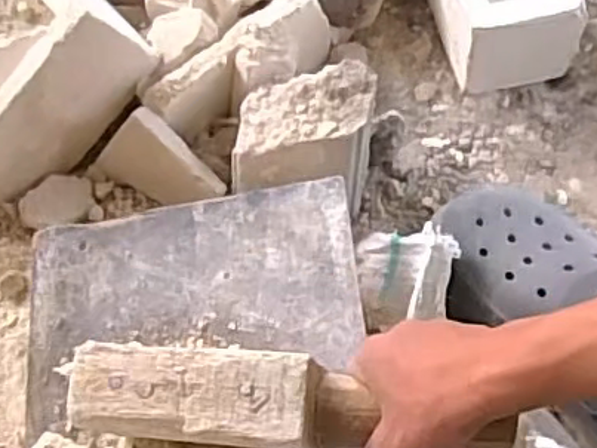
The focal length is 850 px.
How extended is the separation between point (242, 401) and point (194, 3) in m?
0.380

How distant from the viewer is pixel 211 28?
2.347 feet

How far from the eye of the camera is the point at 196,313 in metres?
0.618

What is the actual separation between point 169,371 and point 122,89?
0.311 meters

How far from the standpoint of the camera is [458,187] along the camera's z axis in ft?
2.401

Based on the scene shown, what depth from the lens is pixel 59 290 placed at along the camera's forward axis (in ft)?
2.089

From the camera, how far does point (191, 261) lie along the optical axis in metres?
0.640

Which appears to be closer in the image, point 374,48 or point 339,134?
point 339,134

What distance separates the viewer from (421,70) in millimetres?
793

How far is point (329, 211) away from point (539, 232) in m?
0.157

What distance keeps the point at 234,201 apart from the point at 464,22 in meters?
0.244

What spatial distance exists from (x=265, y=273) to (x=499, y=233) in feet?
0.578

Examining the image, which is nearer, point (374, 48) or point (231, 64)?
point (231, 64)

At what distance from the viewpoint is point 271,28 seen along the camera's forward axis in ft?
2.325

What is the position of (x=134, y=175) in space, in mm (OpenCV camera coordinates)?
(-140, -41, 725)

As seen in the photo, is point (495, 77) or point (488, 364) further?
point (495, 77)

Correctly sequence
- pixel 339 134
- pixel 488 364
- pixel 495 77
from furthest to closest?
pixel 495 77
pixel 339 134
pixel 488 364

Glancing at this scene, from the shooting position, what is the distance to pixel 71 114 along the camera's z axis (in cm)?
69.7

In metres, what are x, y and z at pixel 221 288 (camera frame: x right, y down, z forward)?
(-0.056, 0.047, 0.626)

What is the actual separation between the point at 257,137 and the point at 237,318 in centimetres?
15.1

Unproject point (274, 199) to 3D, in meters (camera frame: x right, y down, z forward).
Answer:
(-0.018, -0.019, 0.646)

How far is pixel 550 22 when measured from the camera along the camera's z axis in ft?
2.287

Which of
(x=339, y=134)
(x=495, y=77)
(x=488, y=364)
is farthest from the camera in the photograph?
(x=495, y=77)
